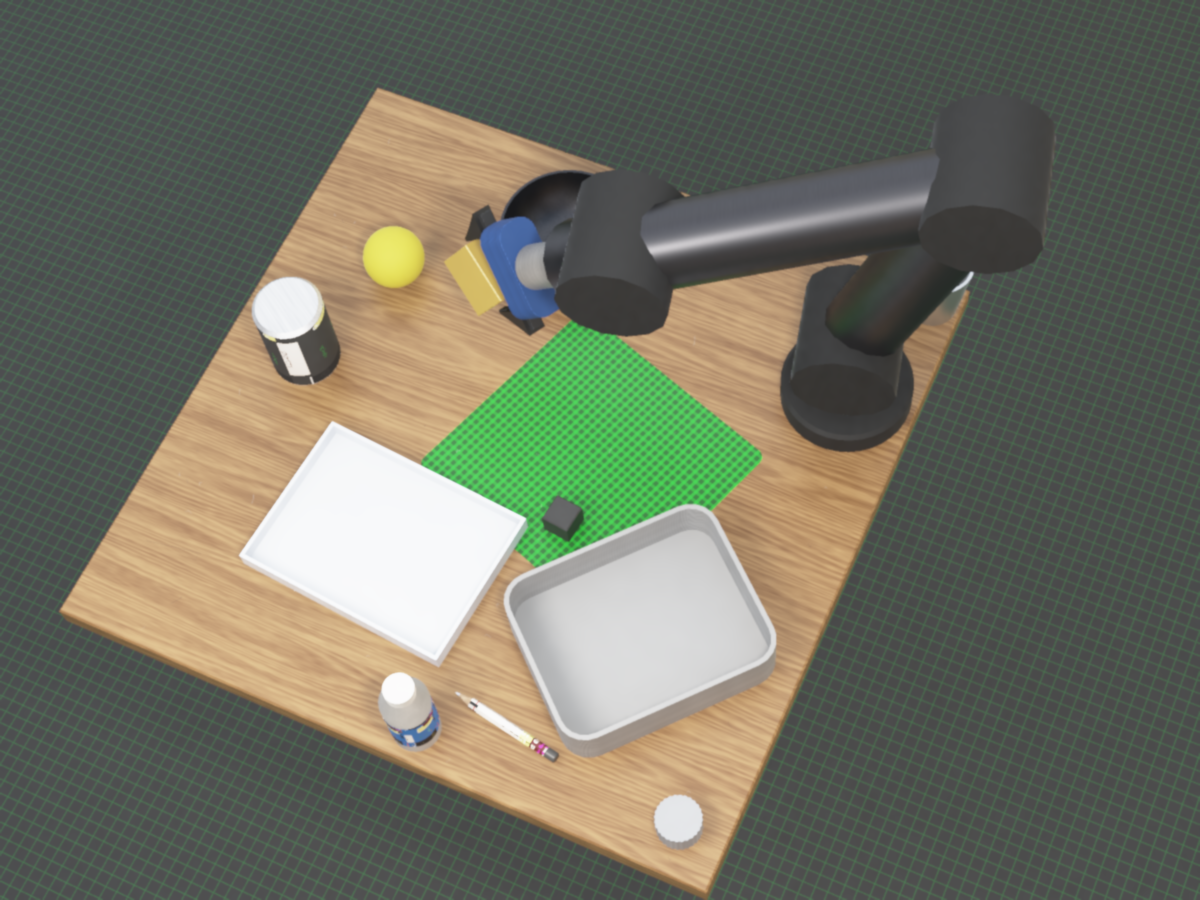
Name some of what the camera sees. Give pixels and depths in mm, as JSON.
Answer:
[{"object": "bin", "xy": [640, 630], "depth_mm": 1990}, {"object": "ball", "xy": [393, 257], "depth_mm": 2139}]

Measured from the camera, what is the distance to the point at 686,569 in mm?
2016

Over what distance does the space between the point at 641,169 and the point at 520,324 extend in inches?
55.31

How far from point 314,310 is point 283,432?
14.7 cm

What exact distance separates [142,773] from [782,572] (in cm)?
130.8

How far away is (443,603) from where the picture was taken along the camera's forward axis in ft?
6.622

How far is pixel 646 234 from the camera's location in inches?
69.90

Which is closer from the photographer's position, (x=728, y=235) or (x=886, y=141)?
(x=728, y=235)

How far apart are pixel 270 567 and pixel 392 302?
0.332m

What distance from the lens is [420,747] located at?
194.5 cm

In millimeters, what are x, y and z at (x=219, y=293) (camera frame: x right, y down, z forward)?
(-628, -258, 3298)

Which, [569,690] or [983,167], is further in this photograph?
[569,690]

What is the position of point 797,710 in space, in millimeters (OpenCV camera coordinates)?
(288, 379, 2908)

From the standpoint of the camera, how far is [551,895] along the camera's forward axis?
2812 mm

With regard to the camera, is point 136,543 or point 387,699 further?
point 136,543

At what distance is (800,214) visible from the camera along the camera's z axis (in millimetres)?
1727

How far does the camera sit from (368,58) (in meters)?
3.493

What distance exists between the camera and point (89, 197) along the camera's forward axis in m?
3.403
